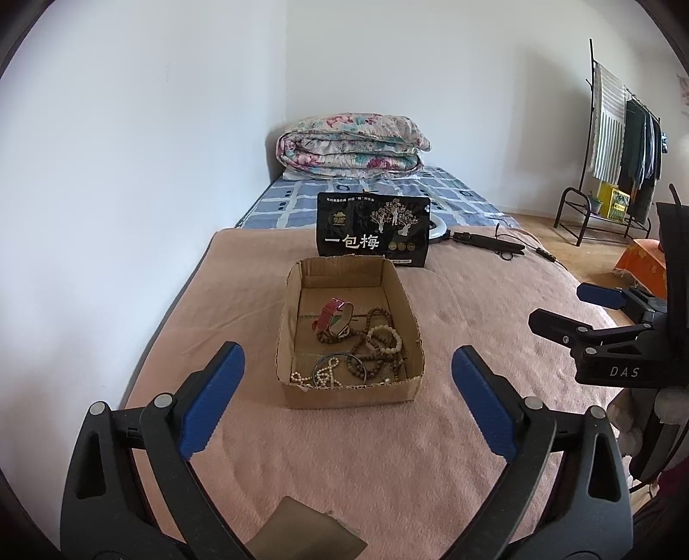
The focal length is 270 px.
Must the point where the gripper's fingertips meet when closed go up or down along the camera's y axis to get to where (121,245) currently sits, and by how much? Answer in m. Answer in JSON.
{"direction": "up", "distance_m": 0.076}

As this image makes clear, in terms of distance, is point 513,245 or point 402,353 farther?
point 513,245

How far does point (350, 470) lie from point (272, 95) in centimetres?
145.0

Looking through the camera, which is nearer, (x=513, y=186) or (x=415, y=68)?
(x=415, y=68)

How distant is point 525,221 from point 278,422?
2.170 m

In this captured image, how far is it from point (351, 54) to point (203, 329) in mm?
1695

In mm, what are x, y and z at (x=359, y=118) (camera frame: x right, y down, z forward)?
(67, -723, 1108)

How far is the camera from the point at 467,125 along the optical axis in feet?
4.917

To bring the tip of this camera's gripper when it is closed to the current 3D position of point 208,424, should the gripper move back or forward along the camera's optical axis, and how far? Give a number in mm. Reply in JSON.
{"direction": "back", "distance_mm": 59}

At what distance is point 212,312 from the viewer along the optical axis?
435 mm

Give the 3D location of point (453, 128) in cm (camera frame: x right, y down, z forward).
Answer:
(73.6, -98.0, 151.8)

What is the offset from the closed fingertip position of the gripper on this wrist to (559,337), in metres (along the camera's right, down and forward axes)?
(0.140, 0.008, -0.002)

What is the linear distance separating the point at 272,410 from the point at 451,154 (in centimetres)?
185.8

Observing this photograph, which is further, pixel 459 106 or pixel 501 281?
pixel 459 106

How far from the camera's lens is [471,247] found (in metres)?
0.655

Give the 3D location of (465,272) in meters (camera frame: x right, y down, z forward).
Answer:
(0.267, 0.001, 0.552)

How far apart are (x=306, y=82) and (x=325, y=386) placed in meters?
1.692

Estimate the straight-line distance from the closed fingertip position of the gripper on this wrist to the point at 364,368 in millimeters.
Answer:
224

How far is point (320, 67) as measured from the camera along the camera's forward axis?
4.230 ft

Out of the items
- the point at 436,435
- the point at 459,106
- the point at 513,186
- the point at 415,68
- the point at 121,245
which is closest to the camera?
the point at 436,435

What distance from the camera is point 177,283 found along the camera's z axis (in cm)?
48.3

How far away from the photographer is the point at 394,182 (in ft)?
3.950

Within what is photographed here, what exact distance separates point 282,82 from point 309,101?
9.07 inches

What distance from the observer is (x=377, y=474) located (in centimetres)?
22.7

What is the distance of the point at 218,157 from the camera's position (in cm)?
64.1

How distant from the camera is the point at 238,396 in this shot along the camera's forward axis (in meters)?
0.306

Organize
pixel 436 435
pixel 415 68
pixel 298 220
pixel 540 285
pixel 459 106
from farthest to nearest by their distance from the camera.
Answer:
pixel 459 106
pixel 415 68
pixel 298 220
pixel 540 285
pixel 436 435
